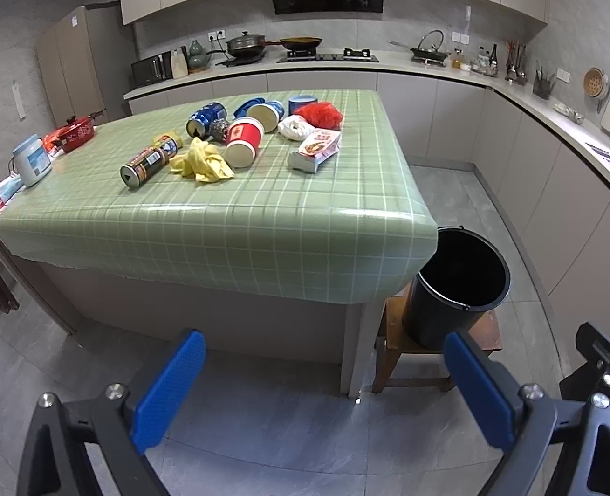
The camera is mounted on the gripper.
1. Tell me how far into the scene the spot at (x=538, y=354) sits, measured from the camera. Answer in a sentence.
I'd estimate 0.95m.
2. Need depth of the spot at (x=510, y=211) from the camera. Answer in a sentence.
It's 1.49m away.
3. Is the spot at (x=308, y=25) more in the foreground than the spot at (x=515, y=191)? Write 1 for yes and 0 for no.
0
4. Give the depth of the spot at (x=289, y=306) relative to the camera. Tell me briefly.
0.82m.
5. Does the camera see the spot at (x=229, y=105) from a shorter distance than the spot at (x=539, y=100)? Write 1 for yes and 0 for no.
1
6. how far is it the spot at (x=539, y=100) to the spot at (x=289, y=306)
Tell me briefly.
Roughly 2.14m in a straight line.
